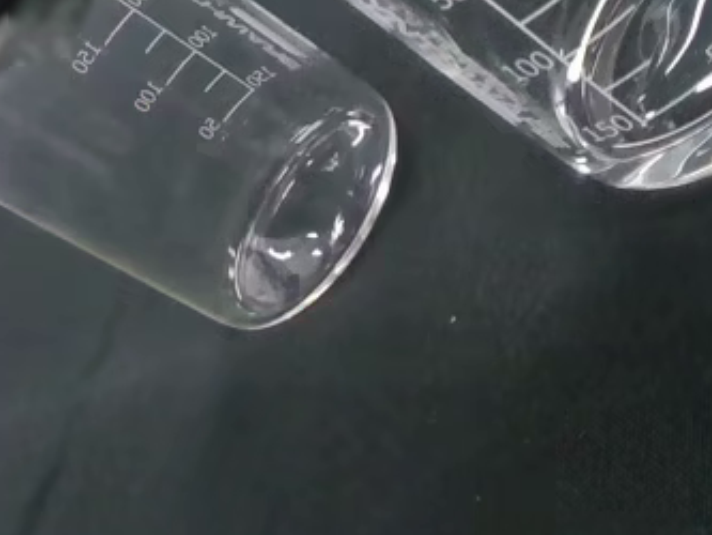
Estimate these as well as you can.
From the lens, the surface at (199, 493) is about 0.274 meters away.
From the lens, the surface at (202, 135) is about 0.305 meters away.
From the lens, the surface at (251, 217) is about 0.311 meters away.
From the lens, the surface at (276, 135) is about 0.309 meters away.
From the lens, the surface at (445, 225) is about 0.249 meters away.
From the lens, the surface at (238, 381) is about 0.284 meters away.
